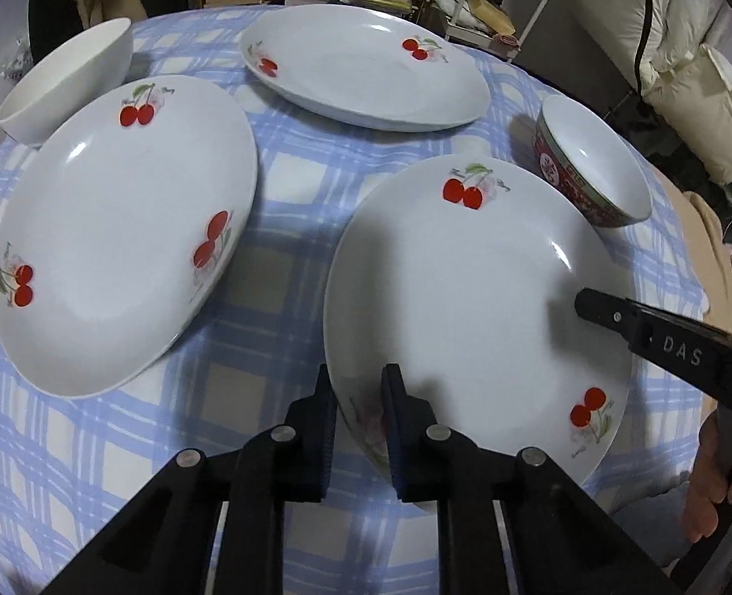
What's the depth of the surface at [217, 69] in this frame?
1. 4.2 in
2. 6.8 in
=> 2
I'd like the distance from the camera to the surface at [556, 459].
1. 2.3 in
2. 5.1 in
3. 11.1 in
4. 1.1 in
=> 2
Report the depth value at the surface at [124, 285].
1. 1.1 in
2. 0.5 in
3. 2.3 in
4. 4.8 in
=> 4
